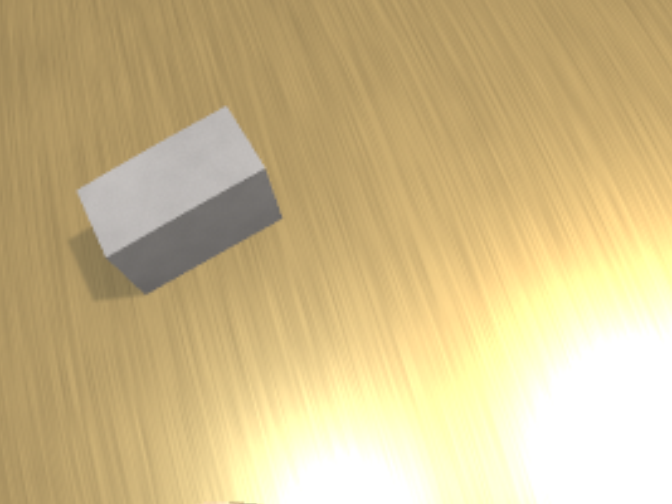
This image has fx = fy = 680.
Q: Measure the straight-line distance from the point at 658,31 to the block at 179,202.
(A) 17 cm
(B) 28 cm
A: (B) 28 cm
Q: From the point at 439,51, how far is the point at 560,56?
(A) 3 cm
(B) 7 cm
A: (B) 7 cm
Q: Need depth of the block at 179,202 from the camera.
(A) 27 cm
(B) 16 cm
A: (A) 27 cm
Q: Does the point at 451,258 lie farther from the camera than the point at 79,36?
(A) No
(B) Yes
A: (A) No
